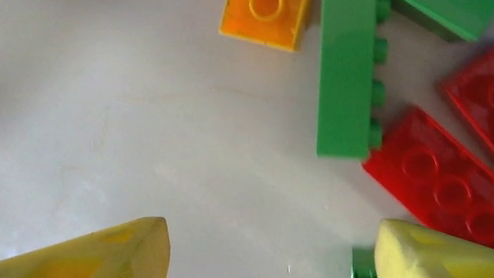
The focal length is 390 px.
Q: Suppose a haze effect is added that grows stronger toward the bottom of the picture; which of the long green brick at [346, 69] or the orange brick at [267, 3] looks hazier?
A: the long green brick
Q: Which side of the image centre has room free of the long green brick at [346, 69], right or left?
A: left
